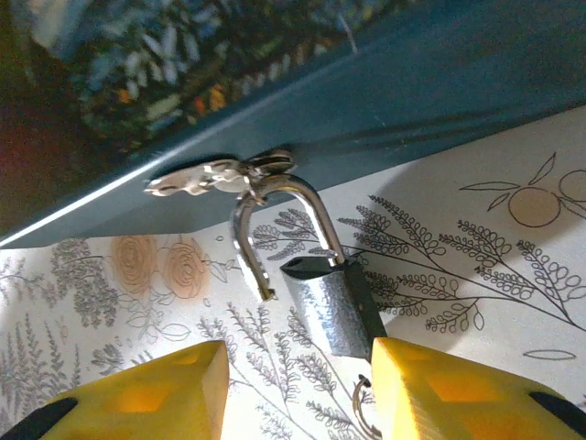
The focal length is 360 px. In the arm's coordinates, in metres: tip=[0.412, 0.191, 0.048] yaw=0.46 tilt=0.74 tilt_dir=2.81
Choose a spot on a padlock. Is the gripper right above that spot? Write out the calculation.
Padlock: at (331, 307)
Where the gripper would land: (328, 341)
Error right in the picture ≈ 0.003 m
Error up in the picture ≈ 0.011 m
Picture right, in the arm's axes = (cos(yaw), sin(yaw)) = (cos(0.46), sin(0.46)) = (0.896, 0.444)
Picture up, in the arm's axes = (-sin(yaw), cos(yaw)) = (-0.444, 0.896)
Move = error right · picture right + error up · picture up = 0.003 · (0.896, 0.444) + 0.011 · (-0.444, 0.896) = (-0.002, 0.011) m
Goal = tip + move = (0.412, 0.191) + (-0.002, 0.011) = (0.410, 0.202) m
Length of the move = √((-0.002)² + 0.011²) = 0.011 m
Lined up (within 0.02 m)? 0.011 < 0.02, so yes
